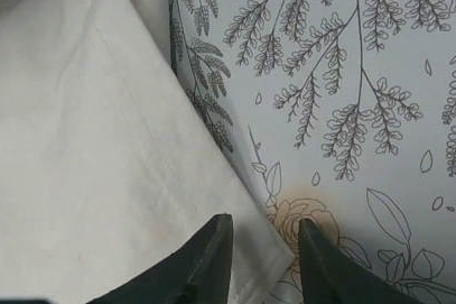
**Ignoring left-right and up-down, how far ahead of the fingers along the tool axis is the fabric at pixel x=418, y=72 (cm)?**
3.1 cm

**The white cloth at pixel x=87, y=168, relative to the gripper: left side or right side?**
Left

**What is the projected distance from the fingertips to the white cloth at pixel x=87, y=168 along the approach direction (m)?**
0.032 m

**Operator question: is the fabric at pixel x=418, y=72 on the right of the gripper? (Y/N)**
Y

